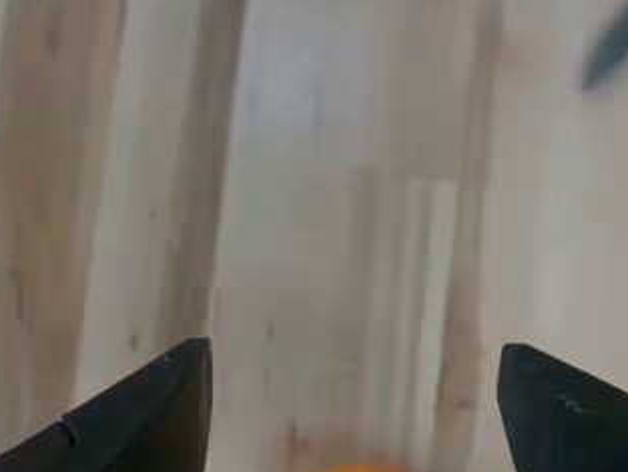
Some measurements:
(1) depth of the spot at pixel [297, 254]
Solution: 24.3 centimeters
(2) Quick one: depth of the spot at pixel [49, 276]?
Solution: 23.3 centimeters
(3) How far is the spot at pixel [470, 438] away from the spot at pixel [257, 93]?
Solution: 15.3 centimeters
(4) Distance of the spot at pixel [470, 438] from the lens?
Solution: 24.2 centimeters
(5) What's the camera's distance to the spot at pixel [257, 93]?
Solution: 24.8 centimeters
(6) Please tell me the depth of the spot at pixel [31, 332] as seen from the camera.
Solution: 23.0 centimeters
